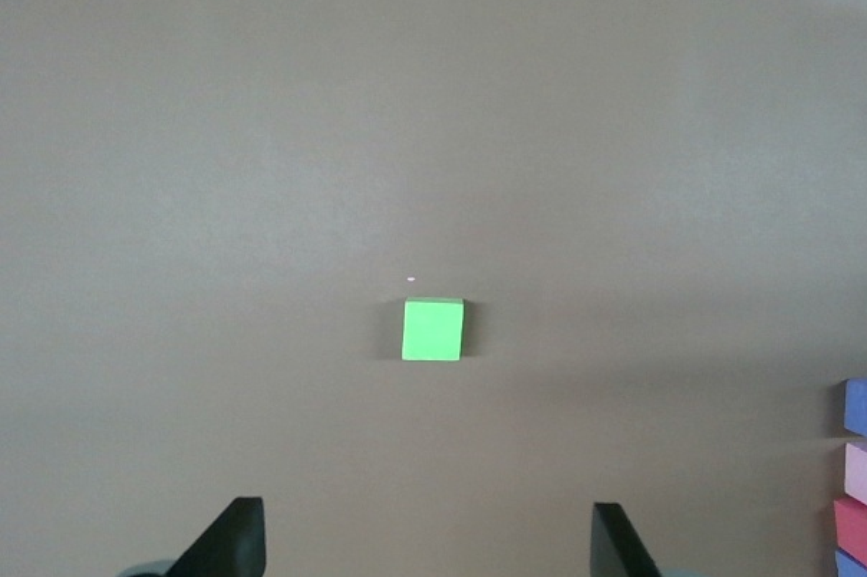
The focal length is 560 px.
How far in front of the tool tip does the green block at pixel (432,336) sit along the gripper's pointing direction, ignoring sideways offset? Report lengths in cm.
40.8

